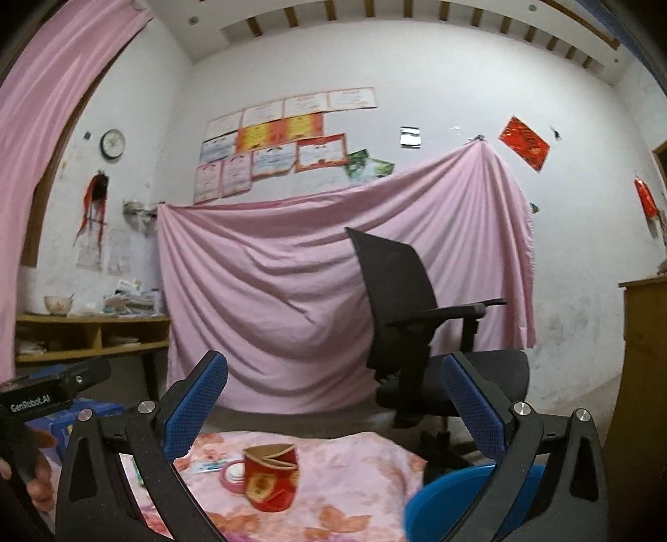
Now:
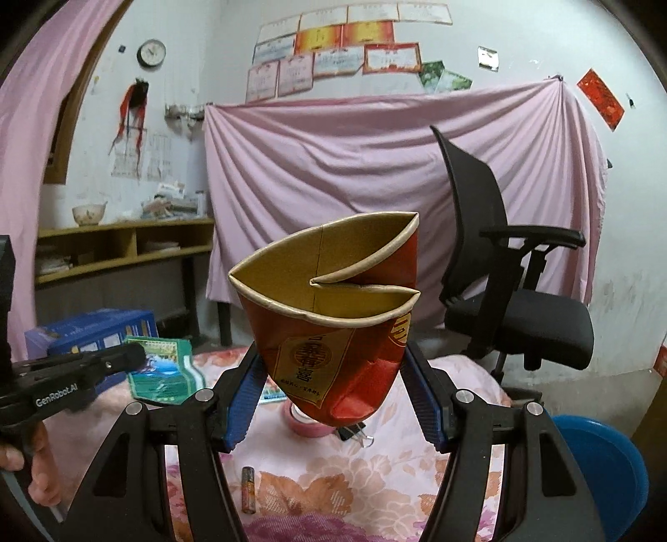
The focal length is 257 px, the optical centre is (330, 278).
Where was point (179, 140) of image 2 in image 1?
[136, 236]
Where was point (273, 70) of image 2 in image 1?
[217, 169]
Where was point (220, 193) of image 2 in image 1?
[173, 292]
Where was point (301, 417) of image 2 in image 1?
[232, 479]
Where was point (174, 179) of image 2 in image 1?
[132, 275]
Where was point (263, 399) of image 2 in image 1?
[205, 470]
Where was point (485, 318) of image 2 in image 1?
[403, 394]
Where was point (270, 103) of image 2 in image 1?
[213, 205]
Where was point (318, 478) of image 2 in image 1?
[239, 515]
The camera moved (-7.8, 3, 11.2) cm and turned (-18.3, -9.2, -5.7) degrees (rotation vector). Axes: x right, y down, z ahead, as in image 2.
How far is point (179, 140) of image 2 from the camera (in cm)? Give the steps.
Same point in image 1: (136, 236)
Lens distortion: too large to triangulate
Depth by eye ≈ 117.8 cm
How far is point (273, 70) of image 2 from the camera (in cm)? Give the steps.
Same point in image 1: (217, 169)
Lens distortion: too large to triangulate
Depth by eye ≈ 102.9 cm
